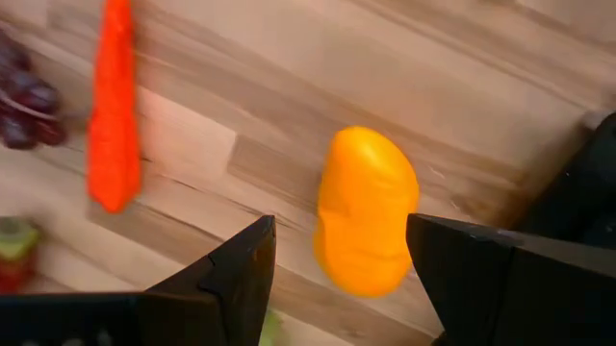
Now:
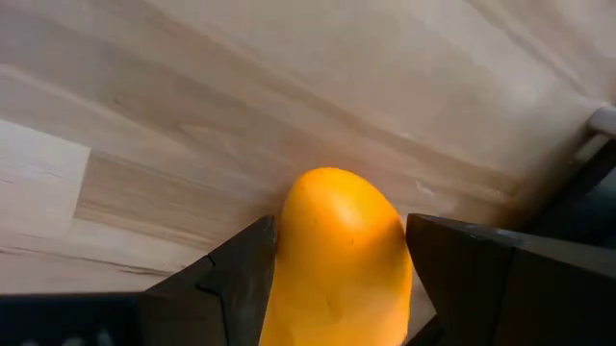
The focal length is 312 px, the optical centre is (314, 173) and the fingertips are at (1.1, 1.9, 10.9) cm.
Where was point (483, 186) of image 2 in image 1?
[489, 174]
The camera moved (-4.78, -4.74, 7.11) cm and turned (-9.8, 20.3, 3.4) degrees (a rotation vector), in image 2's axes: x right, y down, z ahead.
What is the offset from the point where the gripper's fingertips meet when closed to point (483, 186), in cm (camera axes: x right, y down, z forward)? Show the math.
Same point in image 1: (489, 174)
Lens distortion: small
Without the rotation = (489, 174) rotated by (9.8, -20.3, -3.4) degrees = (363, 116)
Shift in x = 363 - 483 = -120 px
Pixels from centre = 363 - 314 = 49 px
Depth = (focal length * move right - pixels from centre * move ahead) / shift = (312 * (-4.78) - 49 * 7.11) / (-120) = (-1491.36 - 348.39) / (-120) = -1839.75 / (-120) = 15.3 cm
Right of the camera = (x - centre x) * depth / focal length = (483 - 314) * 15.3 / 312 = 8.3 cm
Down from the camera = (y - centre y) * depth / focal length = (186 - 173) * 15.3 / 312 = 0.6 cm
Offset = (right, down, depth) - fingertips = (8.3, 0.6, 15.3) - (1.1, 1.9, 10.9) = (7.2, -1.3, 4.4) cm
Between the fingers? no
